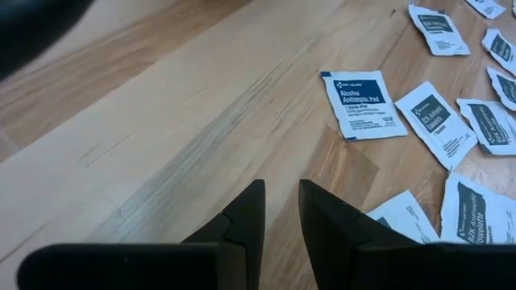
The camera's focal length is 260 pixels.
Operator: What is the two-direction offset between the gripper axis and the alcohol pad packet located at (497, 44)? A rough figure will do. Use a full sentence.
Robot: Getting the TCP in line with the alcohol pad packet located at (497, 44) takes 9 inches to the right and 3 inches up.
Operator: gripper to the small packet located at (448, 137): go left or go right? Use a full sentence.
Robot: Relative to the gripper, the small packet located at (448, 137) is on the right.
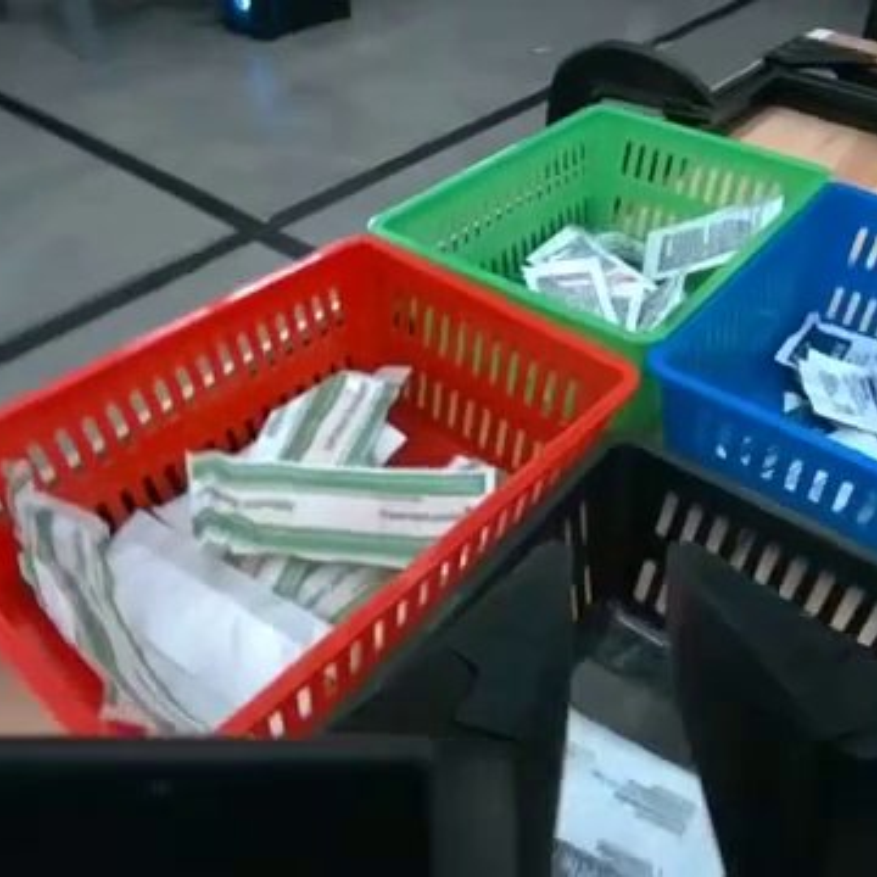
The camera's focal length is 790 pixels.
Operator: What is the two-direction offset between the gripper axis and the green bin located at (624, 171)? A rough figure will do. Use a full sentence.
Robot: Getting the TCP in line with the green bin located at (624, 171) takes 1 inch to the right and 2 inches up.
Operator: gripper to the small packet located at (868, 400): go left or go right? Use a full sentence.
Robot: Relative to the gripper, the small packet located at (868, 400) is on the right.
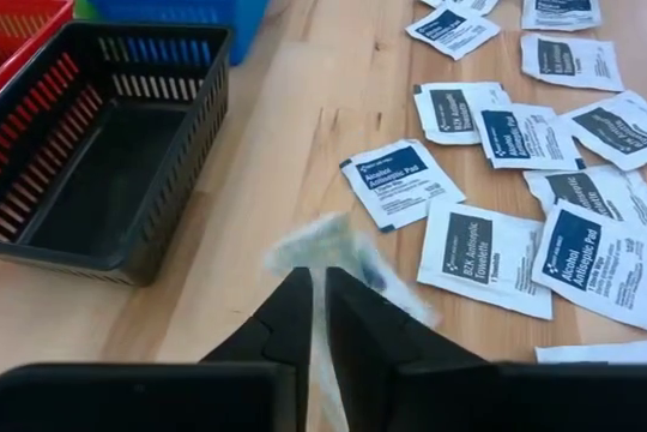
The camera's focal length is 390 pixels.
Operator: What is the two-direction offset between the gripper axis and the white packet located at (394, 174)? A rough figure will do. Use a full sentence.
Robot: Getting the TCP in line with the white packet located at (394, 174) takes 2 inches to the right and 0 inches up.
Operator: gripper to the black bin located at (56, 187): go left or go right? Use a full sentence.
Robot: Relative to the gripper, the black bin is on the left.
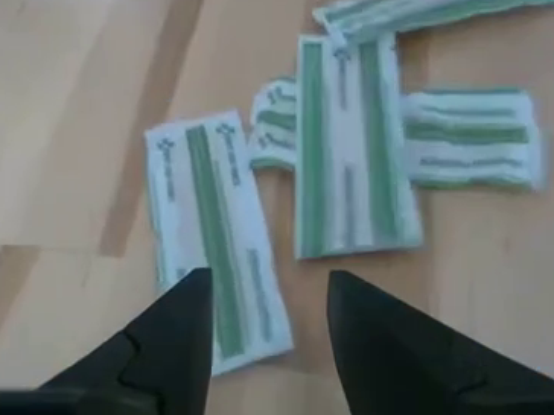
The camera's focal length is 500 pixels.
Operator: gripper to the green-striped strip located at (212, 210): go left or go right? Use a full sentence.
Robot: Relative to the gripper, the green-striped strip located at (212, 210) is on the left.
